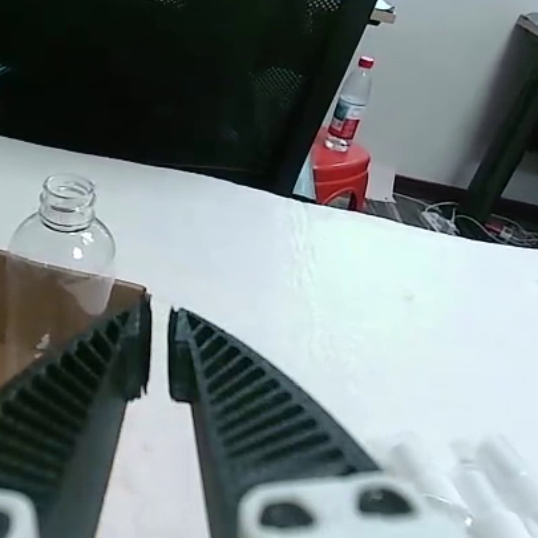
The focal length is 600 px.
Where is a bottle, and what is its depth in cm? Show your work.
Location: (354, 96)
Edge pixels: (334, 149), (369, 57)
Span in pixels = √((369 − 334)² + (149 − 57)²) = 98 px
Physical span ≈ 21.6 cm
Depth = focal length × physical span ÷ span in pixels = 600 × 21.6 ÷ 98 = 132.2 cm
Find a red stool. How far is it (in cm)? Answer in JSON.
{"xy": [339, 172], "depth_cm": 139.9}
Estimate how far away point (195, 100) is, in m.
0.599
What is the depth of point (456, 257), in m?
0.437
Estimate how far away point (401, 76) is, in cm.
200.7
